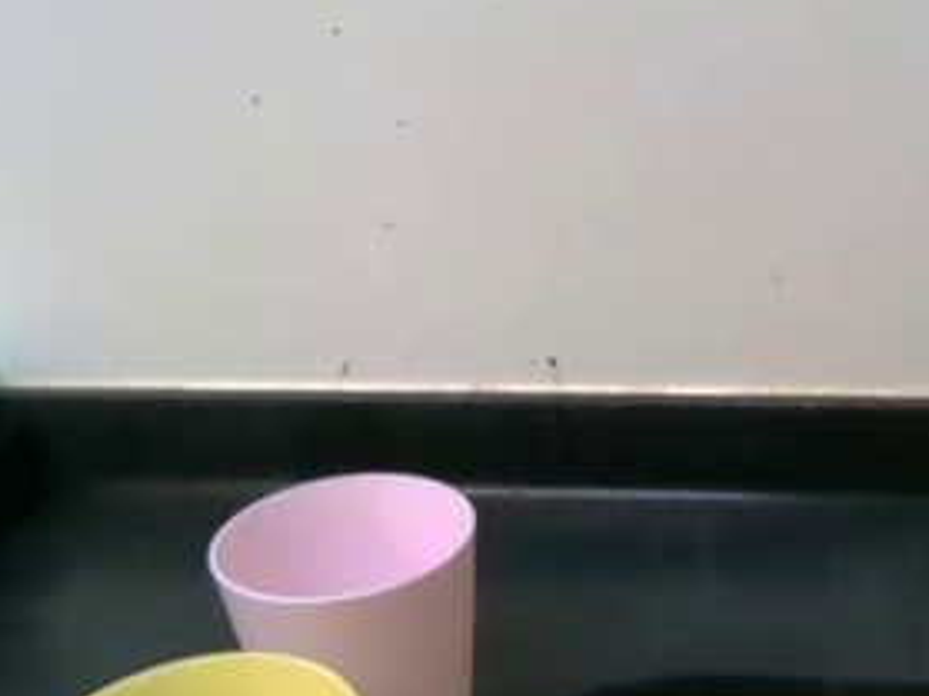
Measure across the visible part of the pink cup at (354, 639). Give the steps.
Physical span ≈ 6.8 cm
Edges: (238, 639), (474, 639)
Apparent span = 474 - 238 = 236 px
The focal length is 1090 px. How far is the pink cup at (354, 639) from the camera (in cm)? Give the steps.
Distance from the camera = focal length × physical span / apparent span = 1090 × 6.8 / 236 = 31.4 cm
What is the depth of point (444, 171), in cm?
46.8
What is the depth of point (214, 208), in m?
0.485
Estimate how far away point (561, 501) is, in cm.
50.9
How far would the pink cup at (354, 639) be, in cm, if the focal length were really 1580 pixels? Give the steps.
Distance from the camera = focal length × physical span / apparent span = 1580 × 6.8 / 236 = 45.5 cm
